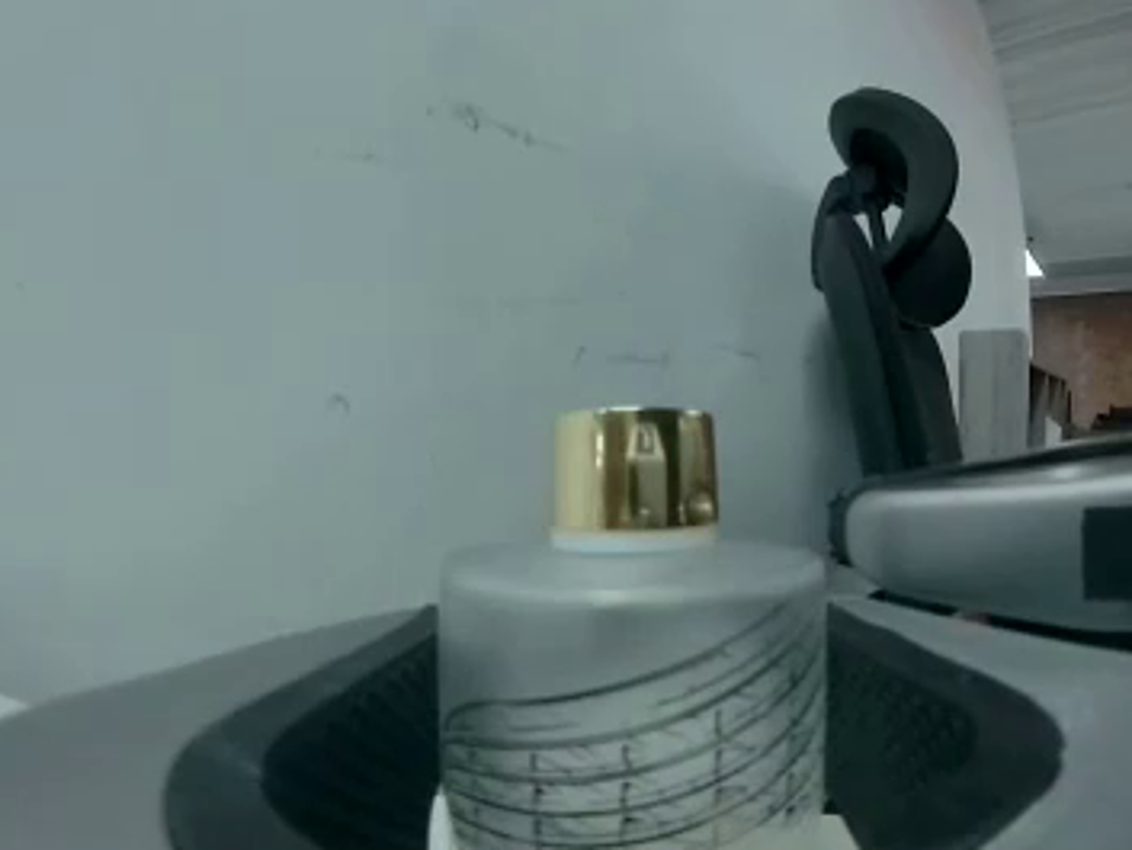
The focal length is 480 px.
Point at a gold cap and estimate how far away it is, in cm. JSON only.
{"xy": [636, 469], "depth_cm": 7.5}
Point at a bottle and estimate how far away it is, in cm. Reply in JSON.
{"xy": [636, 771], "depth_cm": 5.6}
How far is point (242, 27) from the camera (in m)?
0.187
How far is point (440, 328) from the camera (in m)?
0.273
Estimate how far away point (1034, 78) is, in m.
1.598
